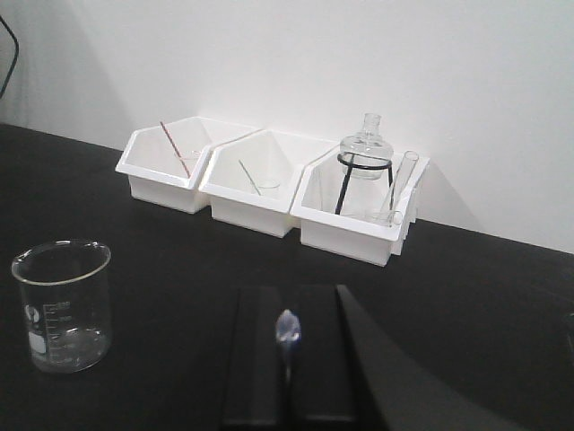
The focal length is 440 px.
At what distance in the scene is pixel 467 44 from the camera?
0.69 m

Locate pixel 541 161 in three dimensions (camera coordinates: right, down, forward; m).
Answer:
(0.400, -0.064, 0.702)

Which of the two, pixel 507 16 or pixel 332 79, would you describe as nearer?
pixel 507 16

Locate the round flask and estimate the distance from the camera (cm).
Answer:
[364,144], 64.6 cm

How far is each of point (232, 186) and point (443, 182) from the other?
1.194 ft

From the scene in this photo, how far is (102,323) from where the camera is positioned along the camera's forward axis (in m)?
0.41

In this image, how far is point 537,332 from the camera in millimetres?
521

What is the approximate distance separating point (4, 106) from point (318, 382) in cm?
128.9

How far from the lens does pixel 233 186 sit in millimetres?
751

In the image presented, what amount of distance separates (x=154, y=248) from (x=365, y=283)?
298 millimetres

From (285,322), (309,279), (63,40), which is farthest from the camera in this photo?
(63,40)

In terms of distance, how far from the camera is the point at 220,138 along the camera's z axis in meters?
0.90

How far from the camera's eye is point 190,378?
400 millimetres

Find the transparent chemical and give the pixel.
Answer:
(61, 305)

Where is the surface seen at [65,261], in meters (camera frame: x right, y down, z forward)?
(-0.210, 0.057, 0.424)

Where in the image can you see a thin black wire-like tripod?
[344,187]

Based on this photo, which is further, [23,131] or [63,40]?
[23,131]

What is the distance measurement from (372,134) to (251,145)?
242mm

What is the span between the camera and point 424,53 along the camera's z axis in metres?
0.72

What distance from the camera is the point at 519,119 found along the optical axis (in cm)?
69.6
